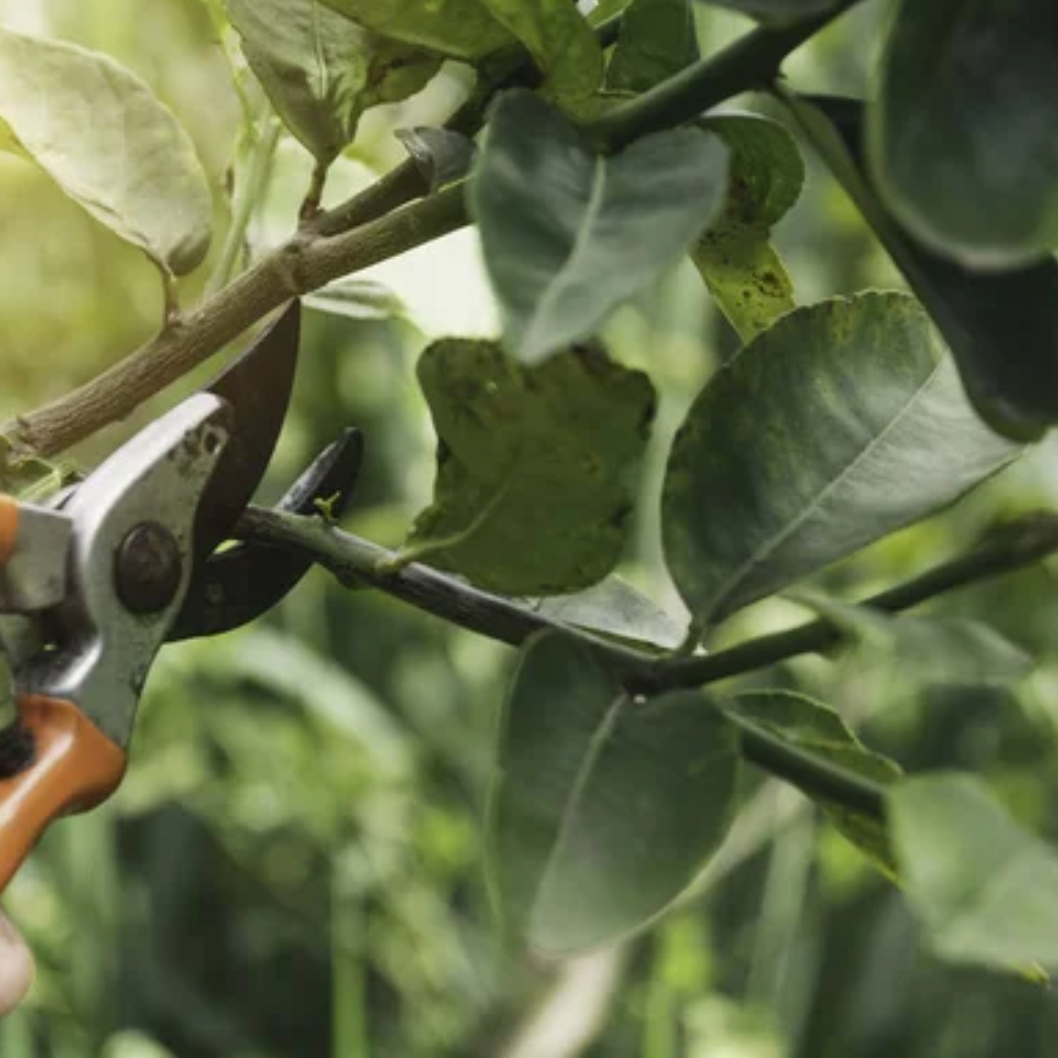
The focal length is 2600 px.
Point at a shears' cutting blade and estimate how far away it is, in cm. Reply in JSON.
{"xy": [252, 428], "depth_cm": 42.2}
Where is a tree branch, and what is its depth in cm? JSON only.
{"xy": [232, 318], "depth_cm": 40.1}
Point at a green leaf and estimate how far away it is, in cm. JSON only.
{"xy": [53, 117], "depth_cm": 40.6}
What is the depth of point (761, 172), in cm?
38.3
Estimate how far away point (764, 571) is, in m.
0.36
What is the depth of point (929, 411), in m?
0.37
